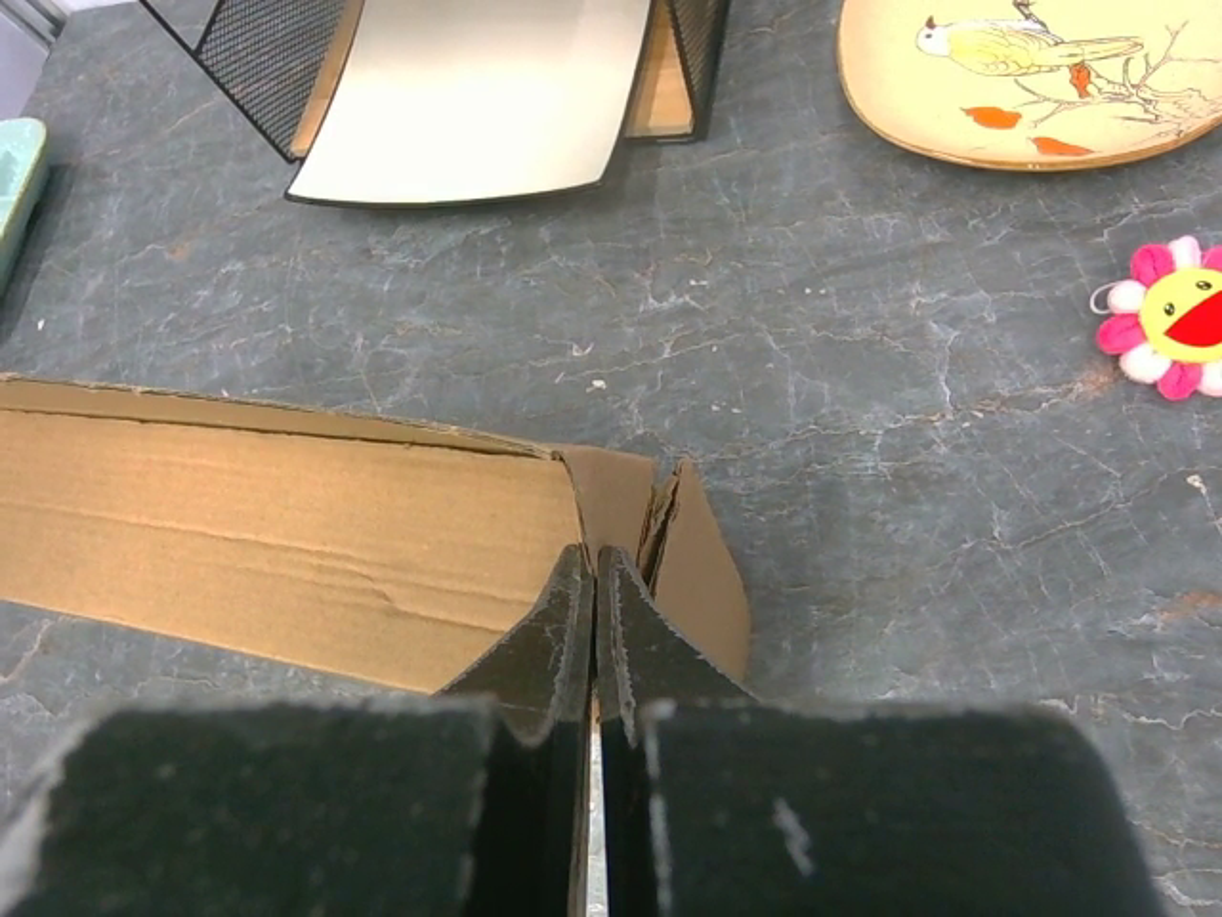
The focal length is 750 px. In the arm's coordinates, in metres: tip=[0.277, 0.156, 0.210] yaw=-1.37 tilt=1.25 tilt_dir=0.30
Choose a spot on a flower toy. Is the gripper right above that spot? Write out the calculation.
Flower toy: at (1165, 325)
Spot straight below the gripper: (737, 665)
Gap right in the picture ≈ 0.189 m
Gap up in the picture ≈ 0.126 m
Picture right, in the arm's axes = (cos(yaw), sin(yaw)) = (cos(-1.37), sin(-1.37)) = (0.199, -0.980)
Picture up, in the arm's axes = (-sin(yaw), cos(yaw)) = (0.980, 0.199)
Move = gap right * picture right + gap up * picture up = 0.189 * (0.199, -0.980) + 0.126 * (0.980, 0.199) = (0.161, -0.160) m
New position = tip + move = (0.277, 0.156) + (0.161, -0.160) = (0.438, -0.004) m
Length of the move = sqrt(0.161^2 + (-0.160)^2) = 0.227 m
Lined up (within 0.02 m)? 0.227 >= 0.02, so no
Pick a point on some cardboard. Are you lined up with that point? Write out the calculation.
Cardboard: at (371, 549)
Spot straight below the gripper: (737, 665)
Gap right in the picture ≈ -0.065 m
Gap up in the picture ≈ 0.012 m
Picture right, in the arm's axes = (cos(yaw), sin(yaw)) = (cos(-1.37), sin(-1.37)) = (0.199, -0.980)
Picture up, in the arm's axes = (-sin(yaw), cos(yaw)) = (0.980, 0.199)
Move = gap right * picture right + gap up * picture up = -0.065 * (0.199, -0.980) + 0.012 * (0.980, 0.199) = (-0.001, 0.066) m
New position = tip + move = (0.277, 0.156) + (-0.001, 0.066) = (0.276, 0.222) m
Length of the move = sqrt((-0.001)^2 + 0.066^2) = 0.066 m
Lined up (within 0.02 m)? 0.066 >= 0.02, so no
